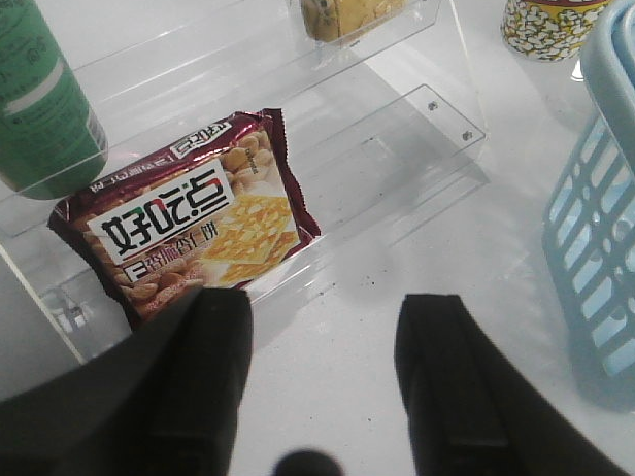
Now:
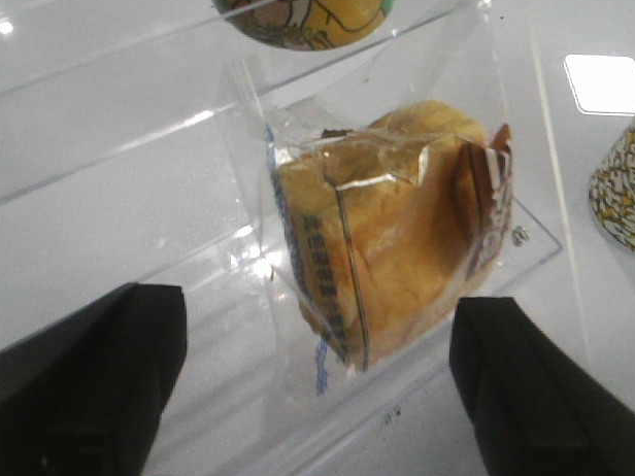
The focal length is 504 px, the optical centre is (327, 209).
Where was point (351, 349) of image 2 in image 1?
[329, 26]
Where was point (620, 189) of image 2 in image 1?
[512, 10]
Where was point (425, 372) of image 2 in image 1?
[388, 125]
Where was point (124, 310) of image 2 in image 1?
on the gripper
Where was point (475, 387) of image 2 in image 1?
on the gripper
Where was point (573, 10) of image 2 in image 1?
out of view
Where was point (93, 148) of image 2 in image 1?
[161, 22]
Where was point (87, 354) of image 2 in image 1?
on the gripper
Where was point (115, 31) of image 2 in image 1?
out of view
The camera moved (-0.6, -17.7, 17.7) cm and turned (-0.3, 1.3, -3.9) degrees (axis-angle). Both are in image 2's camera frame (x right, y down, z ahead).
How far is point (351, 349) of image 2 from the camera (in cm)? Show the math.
In image 1: (329, 26)
Lens distortion: small
Corrected for the turn = (329, 26) rotated by (0.3, -1.3, 3.9) degrees = (330, 23)
Parallax in y = 23 − 349 = -326 px
Pixels from centre = 23 − 209 = -186 px
Depth = (focal length × move down − pixels from centre × move ahead) ÷ parallax = (504 × (-17.7) − (-186) × 17.7) ÷ (-326) = (-8920.8 − (-3292.2)) ÷ (-326) = -5628.6 ÷ (-326) = 17.3 cm
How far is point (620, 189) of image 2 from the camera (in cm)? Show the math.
In image 1: (512, 10)
Lens distortion: small
Corrected for the turn = (512, 10) rotated by (0.3, -1.3, 3.9) degrees = (513, 21)
Parallax in y = 21 − 189 = -168 px
Pixels from centre = 21 − 209 = -188 px
Depth = (focal length × move down − pixels from centre × move ahead) ÷ parallax = (504 × (-17.7) − (-188) × 17.7) ÷ (-168) = (-8920.8 − (-3327.6)) ÷ (-168) = -5593.2 ÷ (-168) = 33.3 cm
